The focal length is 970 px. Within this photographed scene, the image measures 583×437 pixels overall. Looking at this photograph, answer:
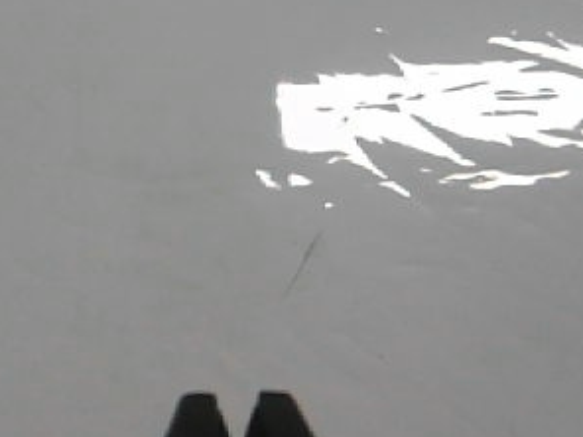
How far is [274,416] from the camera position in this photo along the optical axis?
4.22 inches

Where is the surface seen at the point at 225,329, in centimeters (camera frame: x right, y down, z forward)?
(-1.4, 2.3, 19.9)

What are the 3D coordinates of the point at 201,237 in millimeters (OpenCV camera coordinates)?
(-19, 4, 209)

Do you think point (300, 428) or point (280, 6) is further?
point (280, 6)

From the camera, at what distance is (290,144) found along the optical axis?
0.22 metres

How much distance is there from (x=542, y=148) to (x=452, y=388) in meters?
0.06

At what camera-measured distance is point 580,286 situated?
0.671 ft

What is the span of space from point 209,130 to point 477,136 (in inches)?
2.42

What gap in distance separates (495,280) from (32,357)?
96 millimetres

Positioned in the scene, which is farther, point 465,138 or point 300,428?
point 465,138

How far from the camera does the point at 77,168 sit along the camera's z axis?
21.5cm

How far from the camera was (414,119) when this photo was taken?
0.743 feet

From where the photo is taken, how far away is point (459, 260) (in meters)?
0.21

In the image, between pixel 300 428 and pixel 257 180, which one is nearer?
pixel 300 428

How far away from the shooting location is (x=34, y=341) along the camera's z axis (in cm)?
19.5

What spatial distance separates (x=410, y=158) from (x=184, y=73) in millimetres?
56

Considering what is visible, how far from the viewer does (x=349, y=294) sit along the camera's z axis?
0.665ft

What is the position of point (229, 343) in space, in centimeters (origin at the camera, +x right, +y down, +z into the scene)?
(-1.3, 2.5, 19.7)

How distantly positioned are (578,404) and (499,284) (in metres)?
0.03

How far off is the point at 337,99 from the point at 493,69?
0.04 m

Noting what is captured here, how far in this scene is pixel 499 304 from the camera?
202 millimetres
